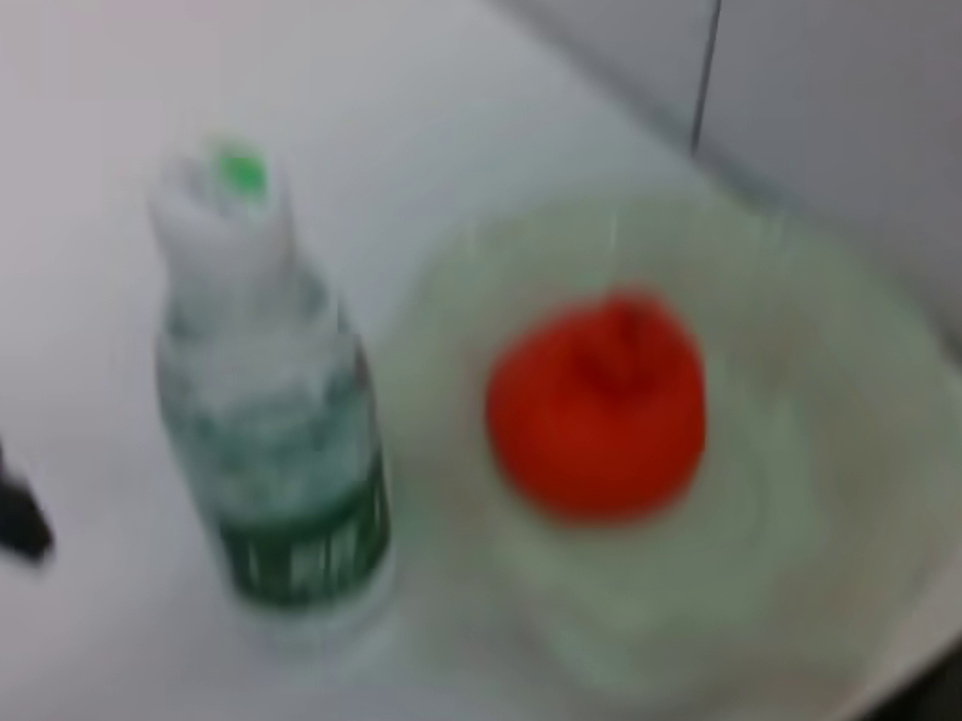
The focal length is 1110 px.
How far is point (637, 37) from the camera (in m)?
0.56
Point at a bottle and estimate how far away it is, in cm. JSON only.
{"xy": [265, 389], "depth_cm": 29.5}
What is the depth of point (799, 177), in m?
0.52
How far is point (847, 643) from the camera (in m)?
0.39
